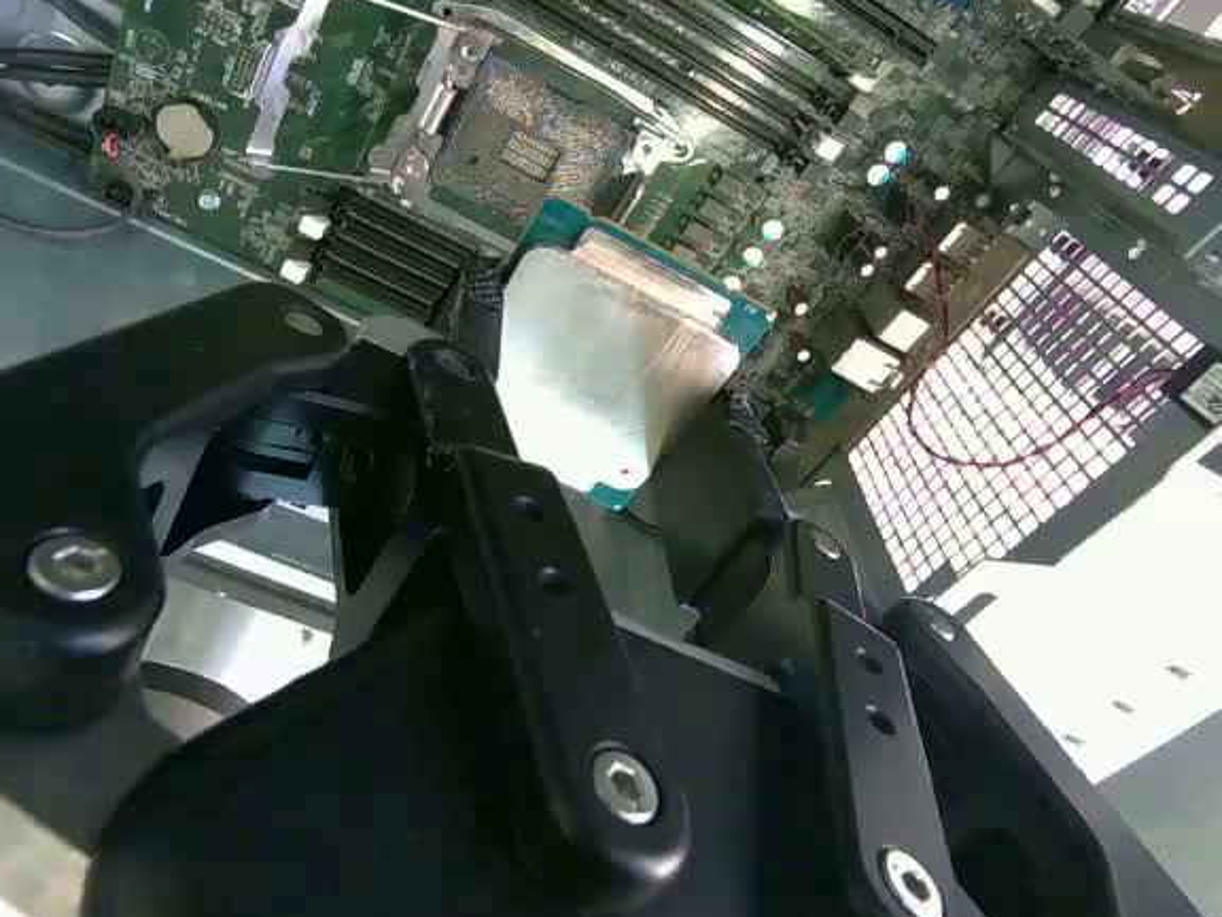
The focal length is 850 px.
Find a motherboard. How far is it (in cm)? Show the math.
Pixel: (357, 96)
Edge pixels: (96, 171), (989, 171)
Size in the image = 989 - 96 = 893 px
Real size ~ 33.0 cm
Depth = focal length * real size / size in the image = 850 * 33.0 / 893 = 31.4 cm
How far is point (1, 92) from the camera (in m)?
0.31
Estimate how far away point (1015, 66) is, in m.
0.28
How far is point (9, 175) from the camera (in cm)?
29.9
